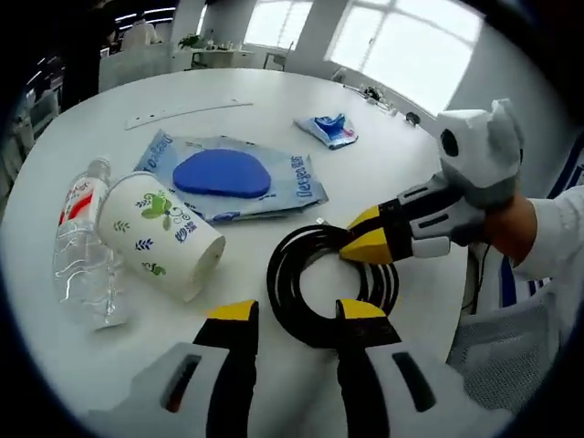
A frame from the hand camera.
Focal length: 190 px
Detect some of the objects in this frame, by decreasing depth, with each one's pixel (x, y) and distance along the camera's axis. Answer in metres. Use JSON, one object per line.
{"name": "gray mesh chair", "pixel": [280, 59], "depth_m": 2.110}
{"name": "blue wet wipes pack", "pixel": [337, 132], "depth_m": 0.377}
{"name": "white plastic strip", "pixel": [165, 114], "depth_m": 0.272}
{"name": "blue wet wipes pack", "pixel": [295, 187], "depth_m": 0.204}
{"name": "white paper cup", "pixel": [170, 246], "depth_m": 0.086}

